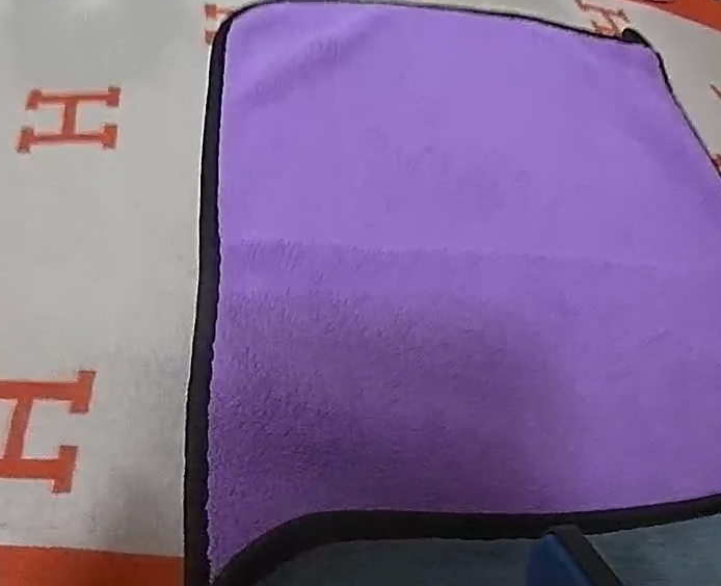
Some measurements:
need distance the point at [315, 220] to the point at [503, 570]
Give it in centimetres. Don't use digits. fifteen centimetres
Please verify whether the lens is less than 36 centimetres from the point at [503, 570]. yes
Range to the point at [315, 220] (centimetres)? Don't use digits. twenty-five centimetres
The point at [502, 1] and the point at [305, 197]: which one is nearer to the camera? the point at [305, 197]
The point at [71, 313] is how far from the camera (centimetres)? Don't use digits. twenty-one centimetres
